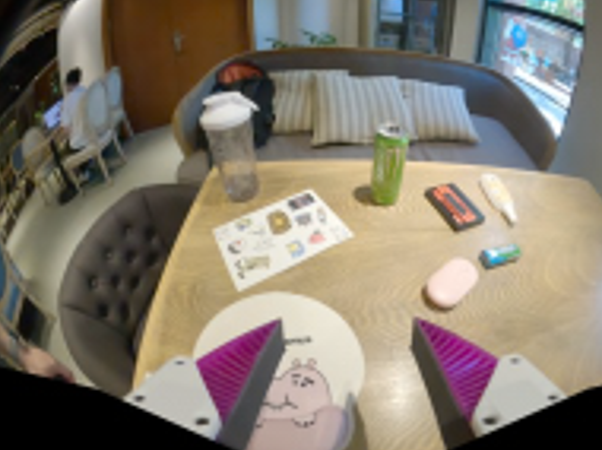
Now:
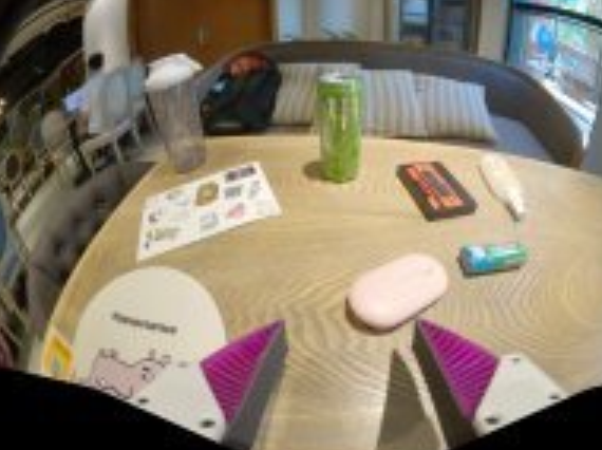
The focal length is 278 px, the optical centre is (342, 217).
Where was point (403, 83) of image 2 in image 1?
[392, 90]
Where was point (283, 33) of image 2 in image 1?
[261, 35]
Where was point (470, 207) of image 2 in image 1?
[480, 219]
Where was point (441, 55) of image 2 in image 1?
[425, 60]
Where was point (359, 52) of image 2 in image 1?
[347, 58]
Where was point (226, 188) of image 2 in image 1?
[295, 216]
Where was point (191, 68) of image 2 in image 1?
[250, 109]
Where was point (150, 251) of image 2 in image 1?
[248, 281]
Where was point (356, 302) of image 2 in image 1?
[432, 294]
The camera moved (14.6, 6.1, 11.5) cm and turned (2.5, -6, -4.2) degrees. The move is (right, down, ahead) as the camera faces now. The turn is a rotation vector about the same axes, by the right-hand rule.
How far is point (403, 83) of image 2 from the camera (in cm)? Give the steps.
Match in image 1: (392, 90)
Lens distortion: too large to triangulate
Estimated depth ≈ 113.0 cm
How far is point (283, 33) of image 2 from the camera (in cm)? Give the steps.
Match in image 1: (261, 35)
Lens distortion: too large to triangulate
Estimated depth ≈ 229.0 cm
